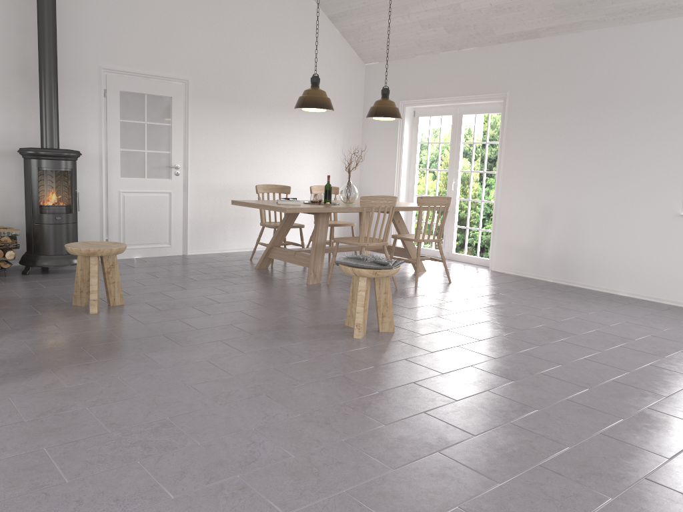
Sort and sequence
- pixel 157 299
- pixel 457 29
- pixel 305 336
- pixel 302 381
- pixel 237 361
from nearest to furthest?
pixel 302 381, pixel 237 361, pixel 305 336, pixel 157 299, pixel 457 29

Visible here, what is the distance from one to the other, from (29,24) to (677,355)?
20.7ft

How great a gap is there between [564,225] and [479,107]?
6.35 feet

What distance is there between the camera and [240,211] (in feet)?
24.9

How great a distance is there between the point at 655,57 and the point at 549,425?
4368 millimetres

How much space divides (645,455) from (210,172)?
5.87m

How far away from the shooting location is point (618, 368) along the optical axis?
362cm

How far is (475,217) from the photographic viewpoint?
296 inches

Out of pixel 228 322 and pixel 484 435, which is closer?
pixel 484 435

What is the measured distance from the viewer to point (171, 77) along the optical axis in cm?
675

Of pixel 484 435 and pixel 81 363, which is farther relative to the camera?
pixel 81 363

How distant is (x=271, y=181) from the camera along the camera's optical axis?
7.83 meters

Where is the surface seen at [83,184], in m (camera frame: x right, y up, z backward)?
(-2.76, 0.76, -6.31)

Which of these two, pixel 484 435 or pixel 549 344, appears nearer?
pixel 484 435

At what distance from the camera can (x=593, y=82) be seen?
19.8ft

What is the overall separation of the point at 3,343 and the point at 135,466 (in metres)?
1.86

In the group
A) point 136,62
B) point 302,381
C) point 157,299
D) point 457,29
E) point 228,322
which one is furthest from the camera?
point 457,29

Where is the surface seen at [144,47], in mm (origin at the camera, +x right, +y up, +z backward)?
(-2172, 2304, -6518)

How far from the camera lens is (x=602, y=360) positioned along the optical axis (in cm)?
376

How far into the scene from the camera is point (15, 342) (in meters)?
3.57

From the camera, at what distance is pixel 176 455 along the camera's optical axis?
2.30m

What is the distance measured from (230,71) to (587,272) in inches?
186

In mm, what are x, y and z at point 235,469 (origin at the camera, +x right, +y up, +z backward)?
(-394, -797, -2206)
